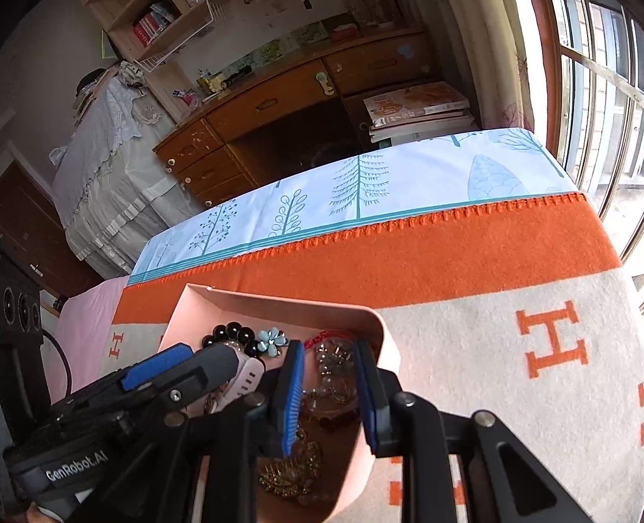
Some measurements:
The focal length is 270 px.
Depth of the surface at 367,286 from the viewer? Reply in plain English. About 0.191 m.
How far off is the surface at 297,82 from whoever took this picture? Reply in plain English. Around 0.726 m.
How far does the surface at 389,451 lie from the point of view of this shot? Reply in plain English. It's 0.062 m away.
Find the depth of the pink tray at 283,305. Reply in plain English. 0.163 m or so.
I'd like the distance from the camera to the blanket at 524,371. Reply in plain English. I'd say 0.111 m.
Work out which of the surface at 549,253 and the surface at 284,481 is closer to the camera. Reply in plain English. It looks like the surface at 284,481 is nearer.
